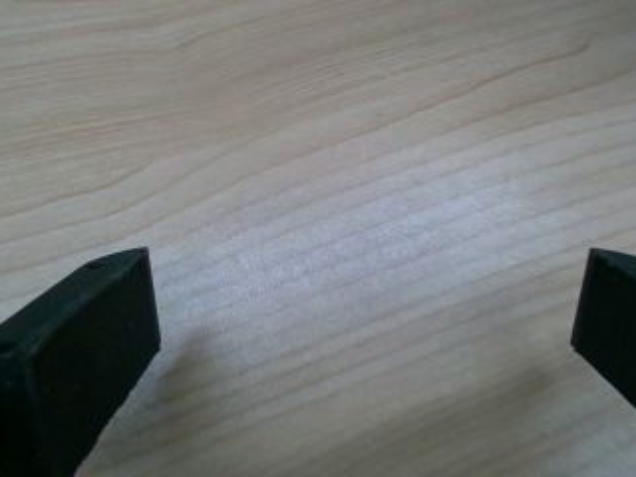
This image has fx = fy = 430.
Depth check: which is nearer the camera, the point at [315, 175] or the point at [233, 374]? Should be the point at [233, 374].
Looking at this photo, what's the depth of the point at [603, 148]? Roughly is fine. The depth is 15 cm.
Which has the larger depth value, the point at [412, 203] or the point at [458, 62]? Farther: the point at [458, 62]
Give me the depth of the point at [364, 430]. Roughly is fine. Around 12 cm.
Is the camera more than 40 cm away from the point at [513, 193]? No.
